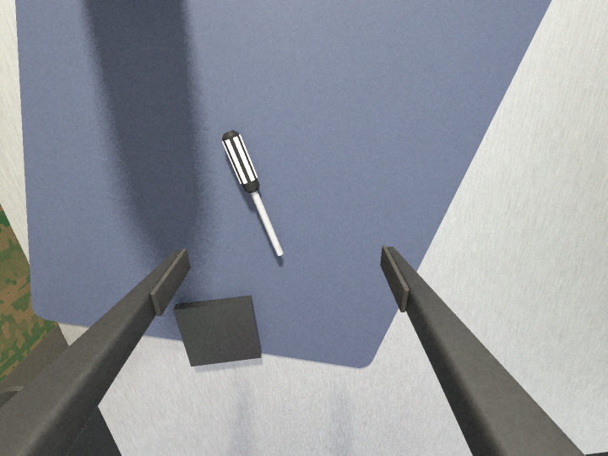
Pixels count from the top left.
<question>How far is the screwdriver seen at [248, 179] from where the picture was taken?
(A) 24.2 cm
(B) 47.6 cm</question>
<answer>(A) 24.2 cm</answer>
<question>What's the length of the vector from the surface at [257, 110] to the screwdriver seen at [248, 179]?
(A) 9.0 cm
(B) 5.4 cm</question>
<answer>(B) 5.4 cm</answer>
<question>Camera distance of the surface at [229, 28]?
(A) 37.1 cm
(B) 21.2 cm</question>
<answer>(B) 21.2 cm</answer>
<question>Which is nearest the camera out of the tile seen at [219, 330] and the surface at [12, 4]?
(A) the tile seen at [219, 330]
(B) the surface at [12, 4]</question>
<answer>(B) the surface at [12, 4]</answer>
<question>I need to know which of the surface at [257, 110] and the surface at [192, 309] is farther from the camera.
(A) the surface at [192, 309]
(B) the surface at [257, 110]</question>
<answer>(A) the surface at [192, 309]</answer>
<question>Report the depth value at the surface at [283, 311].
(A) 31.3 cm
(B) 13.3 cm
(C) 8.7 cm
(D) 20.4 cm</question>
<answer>(A) 31.3 cm</answer>
